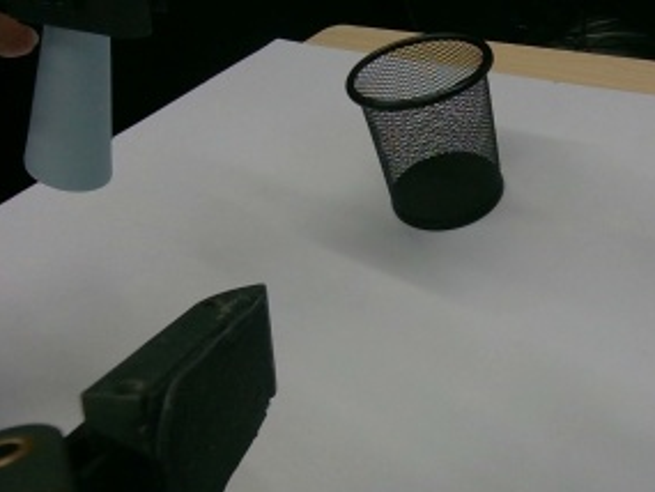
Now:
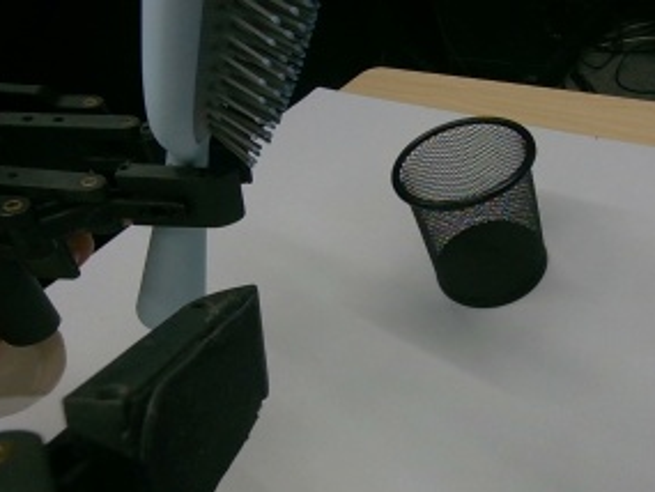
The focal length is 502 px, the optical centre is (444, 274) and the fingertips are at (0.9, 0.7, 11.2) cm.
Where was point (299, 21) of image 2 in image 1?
out of view
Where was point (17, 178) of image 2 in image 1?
out of view
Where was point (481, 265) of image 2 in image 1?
[436, 191]
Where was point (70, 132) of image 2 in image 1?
out of view
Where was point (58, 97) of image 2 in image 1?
out of view
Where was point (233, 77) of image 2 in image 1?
out of view
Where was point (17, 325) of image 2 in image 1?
out of view
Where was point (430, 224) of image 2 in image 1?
[382, 125]
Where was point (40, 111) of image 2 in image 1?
out of view
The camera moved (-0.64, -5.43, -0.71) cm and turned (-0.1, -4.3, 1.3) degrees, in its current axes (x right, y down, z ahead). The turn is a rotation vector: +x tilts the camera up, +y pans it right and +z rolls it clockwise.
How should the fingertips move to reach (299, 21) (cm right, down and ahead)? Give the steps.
Same point in image 1: out of view, so can't triangulate
Depth by eye ≈ 15.1 cm
Right of the camera = (x - centre x) · depth / focal length = (299 - 444) · 15.1 / 502 = -4.4 cm
Down from the camera = (y - centre y) · depth / focal length = (21 - 274) · 15.1 / 502 = -7.6 cm
From the fingertips = (right, down, depth) - fingertips = (-4.4, -7.6, 15.1) - (0.9, 0.7, 11.2) = (-5.3, -8.3, 3.9) cm
Between the fingers? no
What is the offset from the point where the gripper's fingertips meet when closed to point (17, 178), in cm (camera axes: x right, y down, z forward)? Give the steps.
Same point in image 1: out of view, so can't triangulate
Depth by eye ≈ 16.2 cm
Right of the camera ≈ -14.0 cm
Down from the camera ≈ -3.2 cm
From the fingertips = (right, down, depth) - fingertips = (-14.0, -3.2, 16.2) - (0.9, 0.7, 11.2) = (-14.9, -3.9, 5.0) cm
Between the fingers? no
